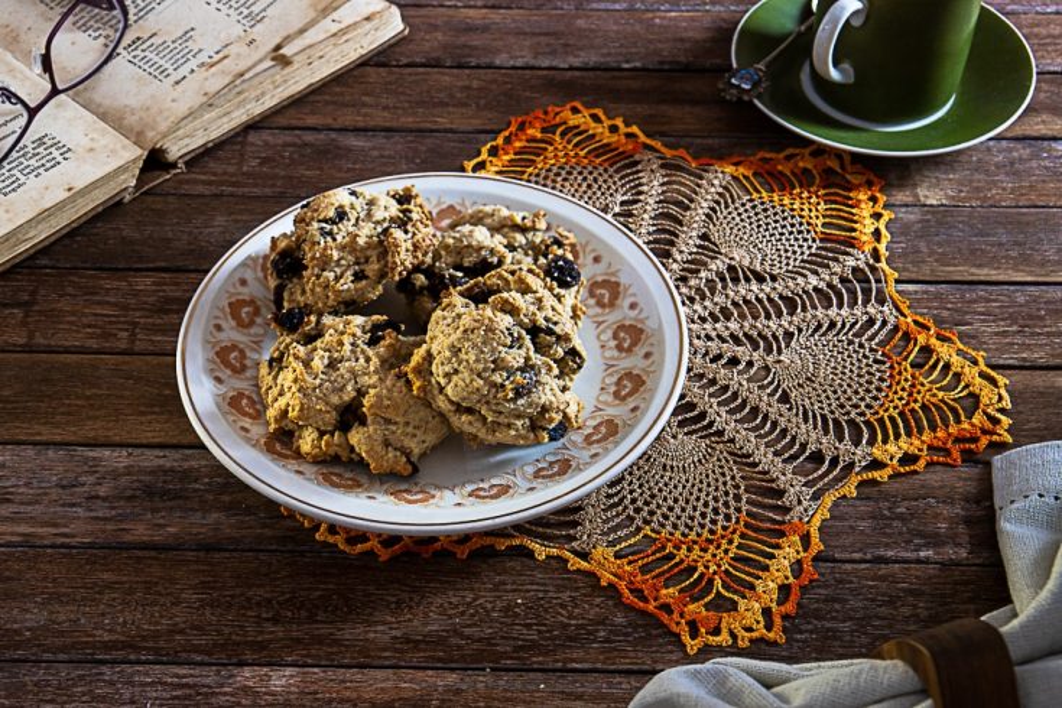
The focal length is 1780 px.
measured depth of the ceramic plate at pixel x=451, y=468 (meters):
0.694
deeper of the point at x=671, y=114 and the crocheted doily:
point at x=671, y=114
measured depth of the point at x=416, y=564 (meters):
0.684
